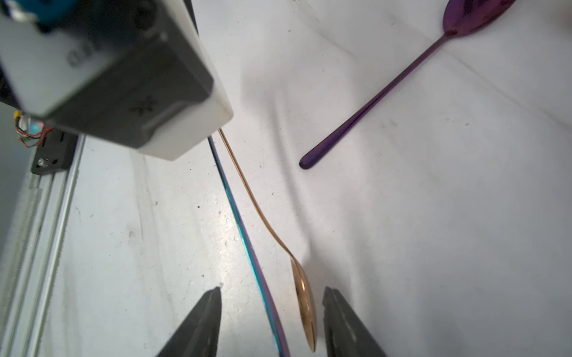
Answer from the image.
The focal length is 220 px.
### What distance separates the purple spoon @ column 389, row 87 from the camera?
It's roughly 18.8 centimeters from the lens.

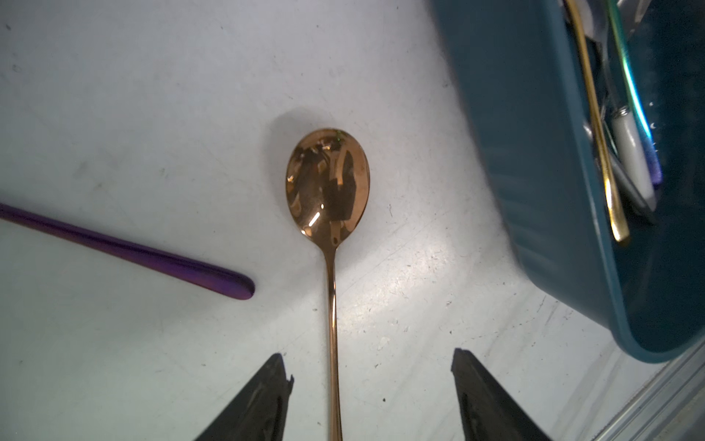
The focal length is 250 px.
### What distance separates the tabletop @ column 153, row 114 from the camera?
It's roughly 9.7 centimeters from the lens.

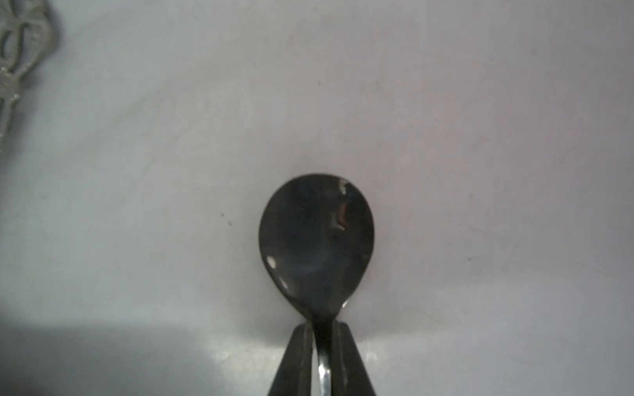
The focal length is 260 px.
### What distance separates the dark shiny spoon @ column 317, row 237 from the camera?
It's roughly 8.3 centimeters from the lens.

